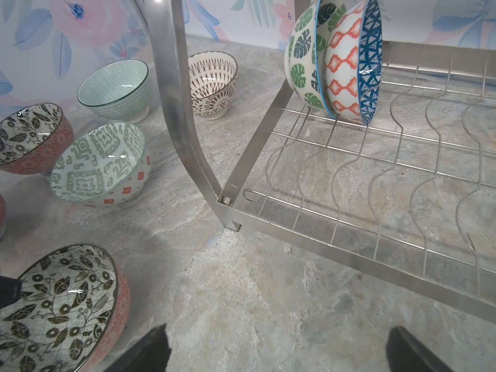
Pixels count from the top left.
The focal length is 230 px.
how much left or right till im lined up with the dish rack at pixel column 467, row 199
No need to be exact. Answer: Right: 22 cm.
Need the left-right offset of the dark floral bowl at pixel column 51, row 335 wrt the fingertips. No need to be exact. Answer: Left: 22 cm.
Distance from the jaw tips to the dish rack along the approach axis? No need to be exact. Answer: 17 cm.
What's the forward offset of the dark floral bowl at pixel column 51, row 335 from the fingertips along the tool axis? No need to be exact. Answer: 9 cm.
